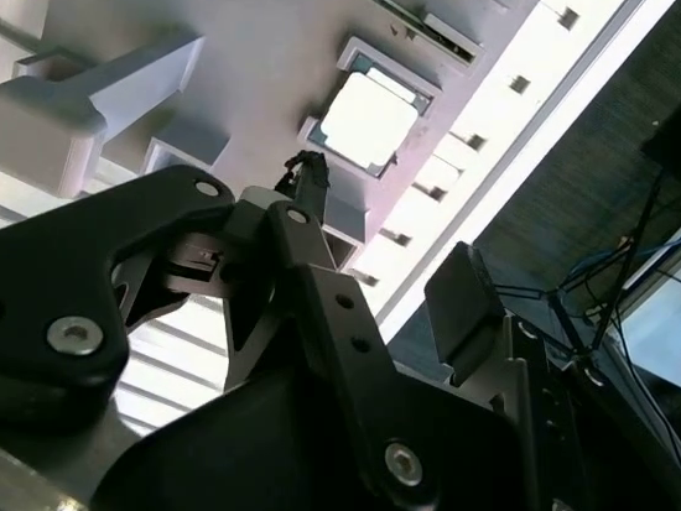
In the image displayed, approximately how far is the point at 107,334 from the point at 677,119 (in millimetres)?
1324

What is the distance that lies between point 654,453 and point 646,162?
4.239 ft

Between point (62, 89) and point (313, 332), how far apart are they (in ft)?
0.421

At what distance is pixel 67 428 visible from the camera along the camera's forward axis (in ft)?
0.210

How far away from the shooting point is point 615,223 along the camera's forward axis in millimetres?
1252

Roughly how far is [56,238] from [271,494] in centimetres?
5.2

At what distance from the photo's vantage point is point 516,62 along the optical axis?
0.876 ft

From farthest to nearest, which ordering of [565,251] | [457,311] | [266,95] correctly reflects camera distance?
[565,251], [266,95], [457,311]

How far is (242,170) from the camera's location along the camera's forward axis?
302 mm

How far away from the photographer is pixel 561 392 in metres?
0.096

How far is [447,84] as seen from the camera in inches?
10.55

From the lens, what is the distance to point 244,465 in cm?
6.2

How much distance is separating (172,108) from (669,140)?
1181mm

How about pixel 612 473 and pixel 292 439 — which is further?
pixel 612 473

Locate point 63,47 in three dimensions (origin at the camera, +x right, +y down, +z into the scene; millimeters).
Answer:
(-151, -113, 268)

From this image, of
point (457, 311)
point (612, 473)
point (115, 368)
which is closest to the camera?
point (115, 368)

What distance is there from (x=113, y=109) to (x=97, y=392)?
15.3cm

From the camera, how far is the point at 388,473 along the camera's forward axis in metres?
0.062

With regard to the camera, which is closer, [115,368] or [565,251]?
[115,368]

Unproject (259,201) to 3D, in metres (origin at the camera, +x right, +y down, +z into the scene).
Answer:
(-0.020, -0.013, 0.122)

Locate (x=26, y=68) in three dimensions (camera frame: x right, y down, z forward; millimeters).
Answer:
(-151, -90, 237)

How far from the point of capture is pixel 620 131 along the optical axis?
112.0 cm

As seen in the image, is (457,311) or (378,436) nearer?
(378,436)
